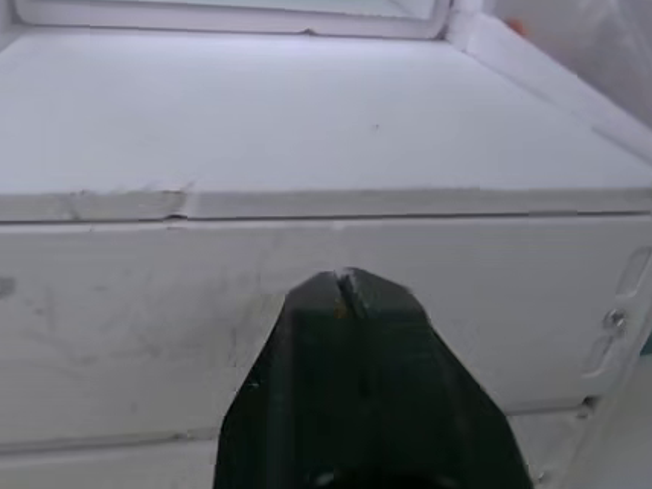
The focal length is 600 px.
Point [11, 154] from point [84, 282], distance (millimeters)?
~27 mm
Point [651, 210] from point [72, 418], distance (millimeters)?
~122 mm
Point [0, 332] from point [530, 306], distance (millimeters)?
~102 mm
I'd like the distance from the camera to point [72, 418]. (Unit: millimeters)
It's roughly 116 mm from the lens.
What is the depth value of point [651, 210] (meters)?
Looks like 0.125 m.
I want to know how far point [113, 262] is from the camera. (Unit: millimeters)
Around 101 mm.
